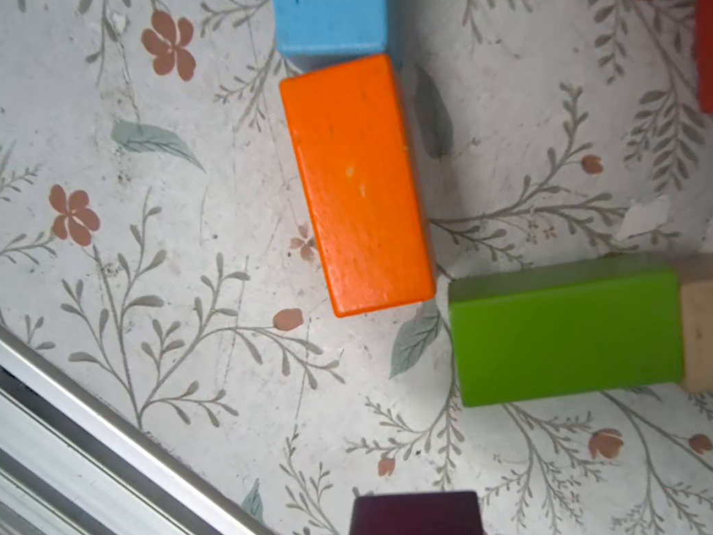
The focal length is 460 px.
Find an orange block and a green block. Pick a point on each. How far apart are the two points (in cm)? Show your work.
Orange block: pixel (341, 102), depth ≈ 11.5 cm
Green block: pixel (573, 327), depth ≈ 12.5 cm
Difference across the image ≈ 8.1 cm
Depth difference = 12.5 - 11.5 = 1.0 cm
Total distance = √(difference across the image² + depth difference²) = √(8.1² + 1.0²) = 8.2 cm
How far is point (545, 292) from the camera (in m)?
0.12
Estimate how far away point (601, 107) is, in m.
0.14
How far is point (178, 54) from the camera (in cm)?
14.3
